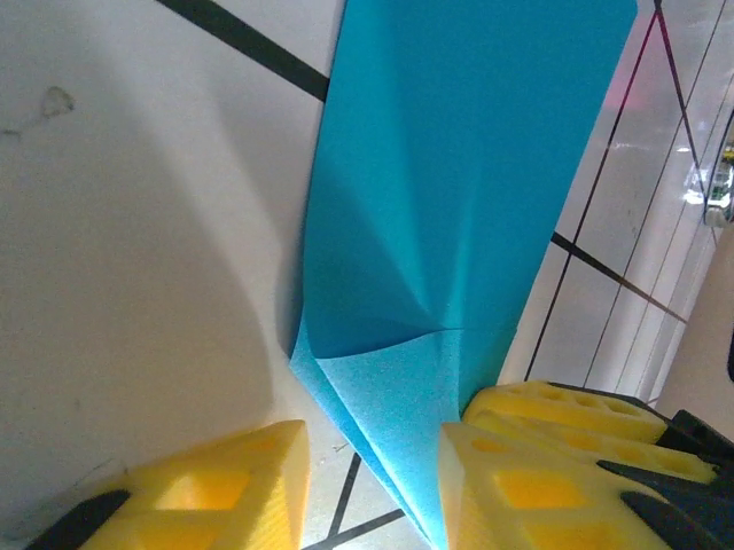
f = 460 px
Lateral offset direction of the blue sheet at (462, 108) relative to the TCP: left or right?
right
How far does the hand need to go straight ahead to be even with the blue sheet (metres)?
around 0.040 m
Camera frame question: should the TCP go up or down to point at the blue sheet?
up
